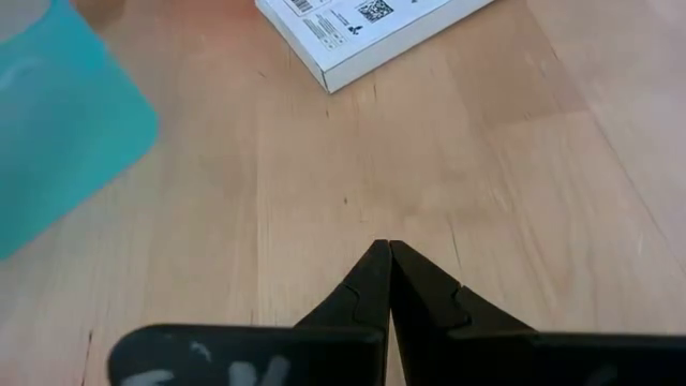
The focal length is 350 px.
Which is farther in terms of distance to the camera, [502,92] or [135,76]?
[135,76]

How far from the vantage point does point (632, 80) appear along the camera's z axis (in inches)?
5.82

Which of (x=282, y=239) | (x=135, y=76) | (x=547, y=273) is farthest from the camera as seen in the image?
(x=135, y=76)

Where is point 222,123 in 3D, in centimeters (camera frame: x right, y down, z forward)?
(-6.1, -3.6, 17.1)

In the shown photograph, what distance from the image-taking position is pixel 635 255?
0.116 metres

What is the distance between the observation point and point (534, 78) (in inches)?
6.13

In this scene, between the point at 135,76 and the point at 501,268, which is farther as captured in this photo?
the point at 135,76

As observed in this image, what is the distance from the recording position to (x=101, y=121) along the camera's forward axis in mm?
151

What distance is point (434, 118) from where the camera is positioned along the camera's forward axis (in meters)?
0.153

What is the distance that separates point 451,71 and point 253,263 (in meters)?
0.125

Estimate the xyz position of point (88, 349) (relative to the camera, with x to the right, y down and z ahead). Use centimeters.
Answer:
(-9.7, 5.7, 12.9)

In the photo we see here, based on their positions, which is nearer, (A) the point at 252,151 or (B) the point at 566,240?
(B) the point at 566,240

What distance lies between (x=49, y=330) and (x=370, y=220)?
0.435 ft

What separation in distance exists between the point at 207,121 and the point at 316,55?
0.209ft

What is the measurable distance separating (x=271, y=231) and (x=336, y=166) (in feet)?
0.125

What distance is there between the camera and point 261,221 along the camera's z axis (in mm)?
143

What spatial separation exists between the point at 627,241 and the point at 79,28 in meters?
0.210

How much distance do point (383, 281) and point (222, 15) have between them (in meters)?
0.206

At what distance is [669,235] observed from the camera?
0.386 ft

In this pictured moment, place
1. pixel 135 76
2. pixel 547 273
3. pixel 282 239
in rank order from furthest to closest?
pixel 135 76, pixel 282 239, pixel 547 273

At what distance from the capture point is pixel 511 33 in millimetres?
170

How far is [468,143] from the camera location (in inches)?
5.73

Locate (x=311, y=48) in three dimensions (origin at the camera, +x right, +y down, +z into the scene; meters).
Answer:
(-0.016, -0.070, 0.164)
